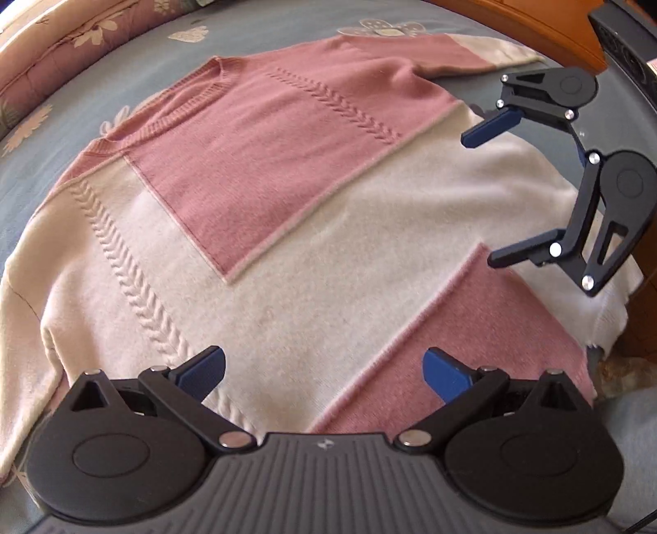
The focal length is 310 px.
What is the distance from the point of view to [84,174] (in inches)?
8.78

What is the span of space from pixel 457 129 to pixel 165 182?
269 mm

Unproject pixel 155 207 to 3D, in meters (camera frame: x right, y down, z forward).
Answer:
(-0.137, -0.056, 0.217)

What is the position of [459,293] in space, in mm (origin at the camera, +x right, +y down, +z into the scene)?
(86, 10, 183)

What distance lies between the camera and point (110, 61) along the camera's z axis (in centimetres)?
40.6

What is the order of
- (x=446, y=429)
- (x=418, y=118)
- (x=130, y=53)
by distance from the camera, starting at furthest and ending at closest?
1. (x=130, y=53)
2. (x=418, y=118)
3. (x=446, y=429)

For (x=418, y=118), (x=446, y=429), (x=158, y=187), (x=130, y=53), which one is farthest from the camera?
(x=130, y=53)

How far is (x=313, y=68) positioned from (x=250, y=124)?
0.121 m

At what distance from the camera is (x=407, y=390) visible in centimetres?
15.9

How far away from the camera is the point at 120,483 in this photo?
0.126ft

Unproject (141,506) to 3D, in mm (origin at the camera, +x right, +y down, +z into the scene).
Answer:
(-32, 40, 35)

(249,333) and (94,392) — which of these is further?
(249,333)

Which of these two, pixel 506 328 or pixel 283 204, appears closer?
pixel 506 328

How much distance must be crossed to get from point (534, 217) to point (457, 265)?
9.9 centimetres

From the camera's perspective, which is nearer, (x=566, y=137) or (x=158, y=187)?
(x=158, y=187)

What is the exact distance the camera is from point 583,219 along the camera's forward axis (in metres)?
0.124

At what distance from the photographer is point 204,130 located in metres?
0.252

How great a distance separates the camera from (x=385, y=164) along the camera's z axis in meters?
0.225

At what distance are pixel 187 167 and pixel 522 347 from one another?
29.1 cm

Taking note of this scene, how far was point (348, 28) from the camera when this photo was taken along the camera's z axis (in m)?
0.377

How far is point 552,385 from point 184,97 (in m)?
0.396

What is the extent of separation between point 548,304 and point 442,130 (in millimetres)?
177

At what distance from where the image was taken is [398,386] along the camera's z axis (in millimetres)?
160
